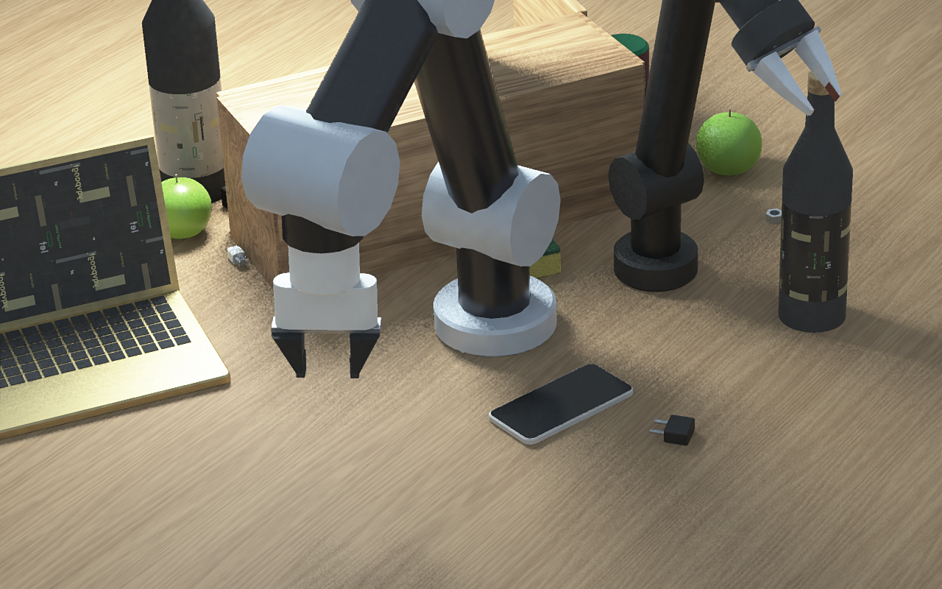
Q1. Distance from camera: which is greater, the nut at [773, 216] or the plug at [676, 429]? Answer in JSON.
A1. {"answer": "nut"}

Q2. Report the depth value at the laptop at [92, 291]. (in metres) Answer in JSON.
A2. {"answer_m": 2.8}

Q3. Depth estimate for the phone at [560, 403], please. (in metres) Answer in JSON.
A3. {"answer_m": 2.6}

Q4. How far would I have to move to get from the phone at [560, 403] to the nut at [773, 216] in a straight line in metres? Answer in JSON.
A4. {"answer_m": 0.5}

Q5. Depth estimate for pixel [553, 164], please. (in metres) Answer in JSON.
A5. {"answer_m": 2.9}

Q6. Give me the depth of pixel [632, 120]. (in metres) Answer in JSON.
A6. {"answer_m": 3.0}

Q7. Tell me the distance between the camera and pixel [258, 213]. (in metres) Answer in JSON.
A7. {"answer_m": 2.8}

Q8. I'd like the distance from the camera to pixel [437, 319]. (in metres) Answer in JSON.
A8. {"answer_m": 2.7}

